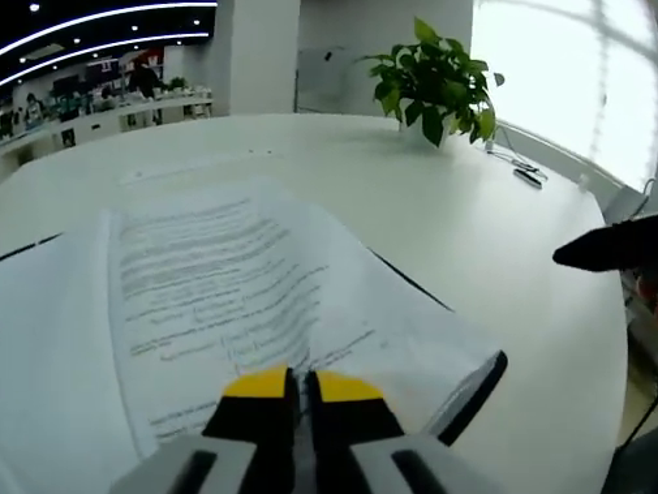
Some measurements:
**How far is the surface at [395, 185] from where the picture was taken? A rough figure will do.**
0.38 m

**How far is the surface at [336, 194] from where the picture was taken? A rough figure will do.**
0.33 m

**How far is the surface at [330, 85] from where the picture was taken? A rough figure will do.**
2.88 m

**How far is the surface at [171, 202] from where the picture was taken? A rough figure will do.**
0.25 m

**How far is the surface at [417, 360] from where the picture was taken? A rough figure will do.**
0.13 m

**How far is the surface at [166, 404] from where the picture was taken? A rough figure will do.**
0.09 m

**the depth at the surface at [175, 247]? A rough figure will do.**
0.19 m

